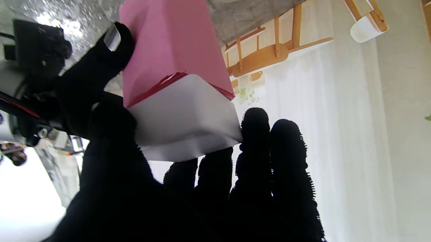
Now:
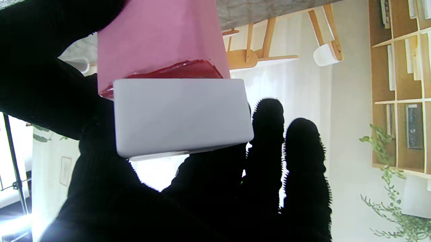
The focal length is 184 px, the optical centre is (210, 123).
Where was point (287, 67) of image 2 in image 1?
[322, 52]
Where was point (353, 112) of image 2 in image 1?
[412, 87]
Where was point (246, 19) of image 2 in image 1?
[271, 14]
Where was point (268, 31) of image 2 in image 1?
[295, 19]
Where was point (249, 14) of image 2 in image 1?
[272, 9]
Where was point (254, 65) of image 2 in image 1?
[285, 57]
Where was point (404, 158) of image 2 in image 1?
out of view
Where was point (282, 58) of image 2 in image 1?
[314, 44]
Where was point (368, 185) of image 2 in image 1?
out of view
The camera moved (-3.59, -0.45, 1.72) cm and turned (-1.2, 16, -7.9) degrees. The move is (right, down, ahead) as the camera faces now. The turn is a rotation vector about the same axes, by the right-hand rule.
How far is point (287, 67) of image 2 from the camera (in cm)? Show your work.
Same point in image 1: (322, 52)
Lens distortion: small
With the camera's turn undone = (322, 52) rotated by (1.2, -16, 7.9) degrees = (269, 67)
Disparity in x = 269 − 287 = -18 px
Pixels from centre = 269 − 210 = 59 px
Depth = (focal length × move right − pixels from centre × move ahead) ÷ disparity = (184 × (-3.59) − 59 × 1.72) ÷ (-18) = (-660.56 − 101.48) ÷ (-18) = -762.04 ÷ (-18) = 42.3 cm
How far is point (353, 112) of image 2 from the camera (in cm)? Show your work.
Same point in image 1: (412, 87)
Lens distortion: too large to triangulate
Depth ≈ 34.6 cm
